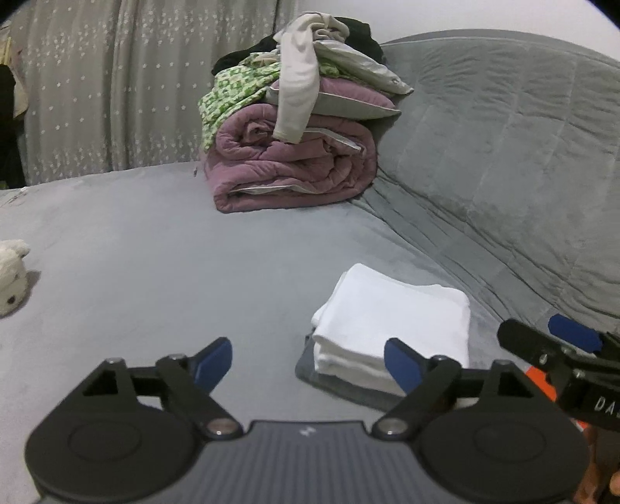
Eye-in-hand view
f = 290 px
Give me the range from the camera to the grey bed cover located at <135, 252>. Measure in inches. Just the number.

21.2

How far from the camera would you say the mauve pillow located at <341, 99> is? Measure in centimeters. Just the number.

70.2

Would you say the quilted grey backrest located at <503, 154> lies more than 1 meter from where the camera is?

No

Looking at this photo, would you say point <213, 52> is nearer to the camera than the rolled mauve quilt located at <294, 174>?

No

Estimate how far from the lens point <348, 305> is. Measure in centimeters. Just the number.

33.0

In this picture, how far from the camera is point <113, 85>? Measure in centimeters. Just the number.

135.1

